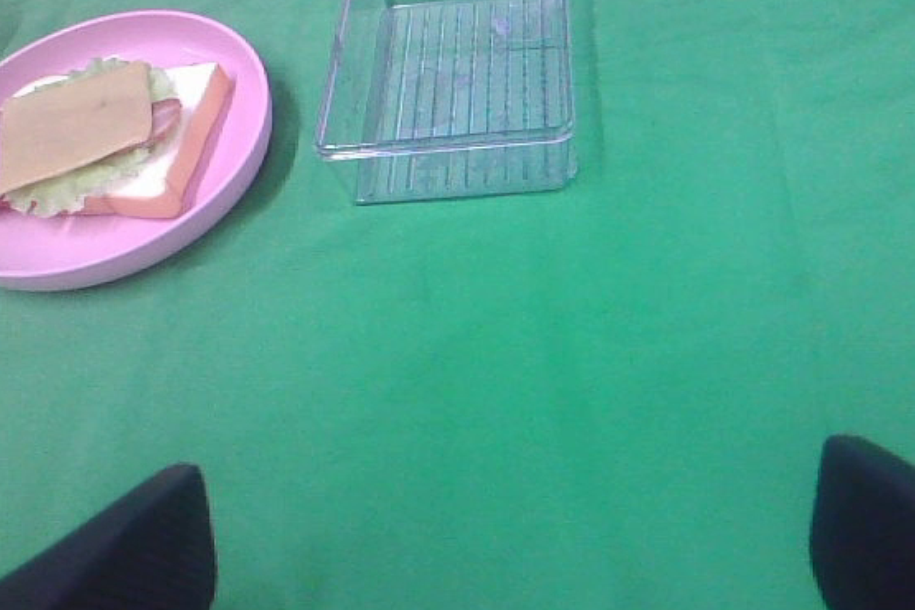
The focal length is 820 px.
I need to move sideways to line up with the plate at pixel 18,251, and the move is 24.9 cm to the left.
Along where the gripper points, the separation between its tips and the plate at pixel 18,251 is 32.9 cm.
